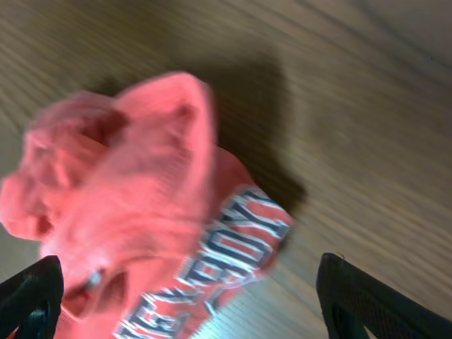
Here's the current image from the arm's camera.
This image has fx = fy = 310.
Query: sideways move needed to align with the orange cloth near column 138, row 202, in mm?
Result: 26 left
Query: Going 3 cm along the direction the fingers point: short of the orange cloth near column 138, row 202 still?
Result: Yep
